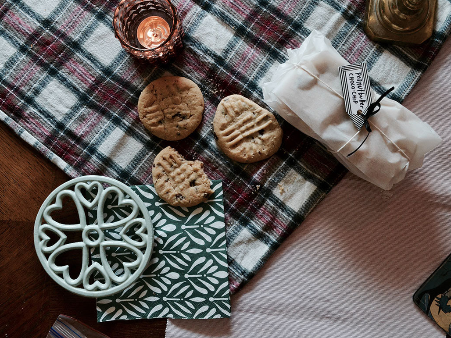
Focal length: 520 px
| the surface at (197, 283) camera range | 66.2 centimeters |
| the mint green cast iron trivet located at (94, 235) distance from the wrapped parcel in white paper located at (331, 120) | 33.3 centimeters |
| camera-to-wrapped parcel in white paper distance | 62.2 centimeters |
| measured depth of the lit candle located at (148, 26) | 66.0 centimeters |
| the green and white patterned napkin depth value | 66.5 centimeters |
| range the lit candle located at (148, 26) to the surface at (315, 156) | 27.3 centimeters |
